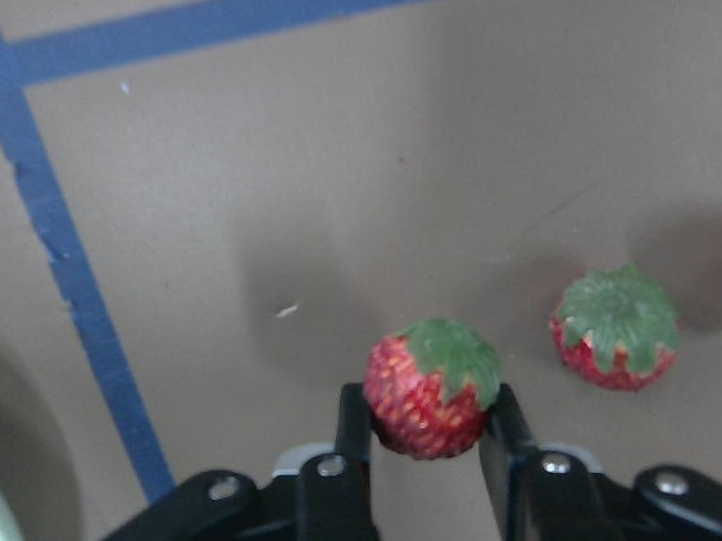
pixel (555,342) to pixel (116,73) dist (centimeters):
12.8
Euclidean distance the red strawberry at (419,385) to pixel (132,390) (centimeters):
8.4
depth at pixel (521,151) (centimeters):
15.4
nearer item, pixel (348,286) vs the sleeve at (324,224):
sleeve not visible
